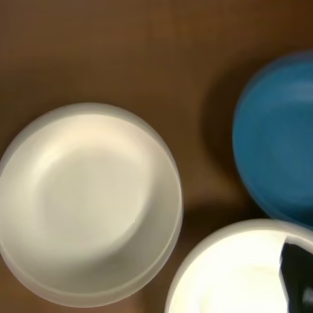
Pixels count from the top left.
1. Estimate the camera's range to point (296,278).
3.5 inches
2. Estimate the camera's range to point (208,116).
14.7 inches
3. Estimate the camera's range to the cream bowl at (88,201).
13.4 inches
